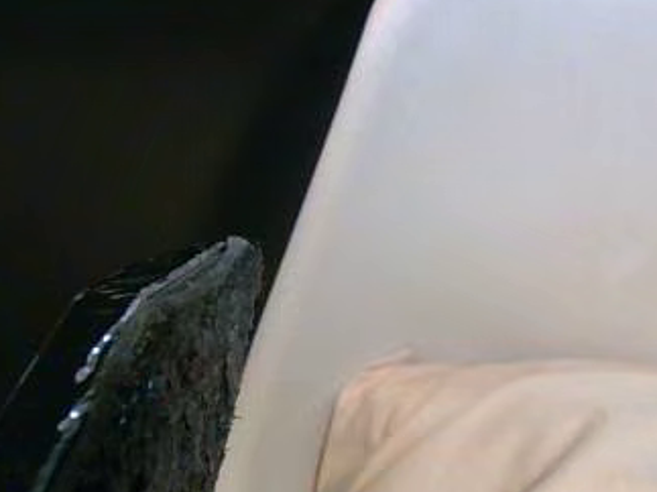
Operator: Which sits closer to the camera, the surface at (599, 348) or the surface at (479, 484), in this frame? Reply in plain English.
Robot: Looks like the surface at (479, 484).
Operator: how far between the surface at (599, 348) and the surface at (487, 297)
Reply in plain English.
Robot: Around 9.9 cm, point to point.
Operator: nearer the camera? the surface at (487, 297) or the surface at (139, 297)
Reply in plain English.
Robot: Going with the surface at (139, 297).
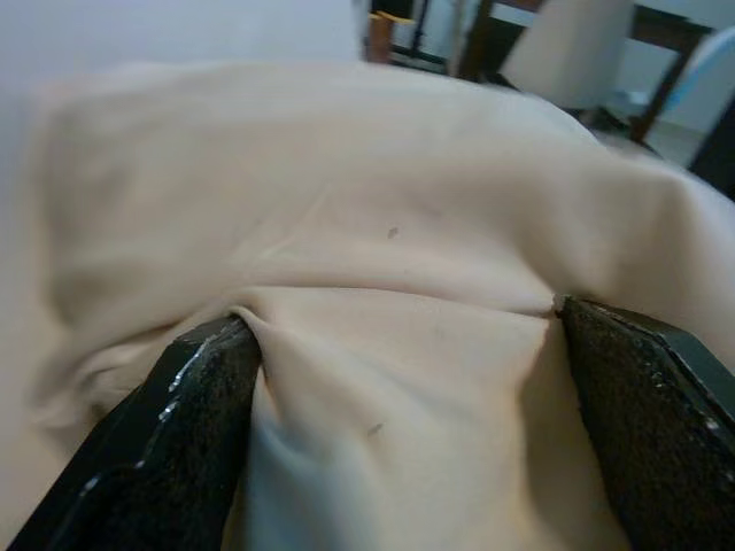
Operator: Which sits closer to the camera, the surface at (628, 176) or the surface at (278, 39), in this frame? Reply in plain English.
Robot: Looks like the surface at (628, 176).
Operator: how far between the surface at (597, 296) and the pillow at (391, 287)
Reply in plain English.
Robot: Around 4.7 cm, point to point.
Operator: nearer the camera? the surface at (516, 158) or the surface at (712, 282)
Reply in plain English.
Robot: Going with the surface at (712, 282).
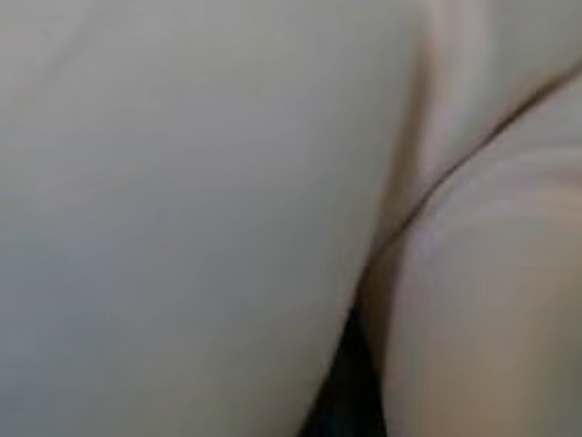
Operator: how far between the cloth at (531, 311) and the surface at (125, 358)
Reply in plain English.
Robot: Around 3.0 cm, point to point.
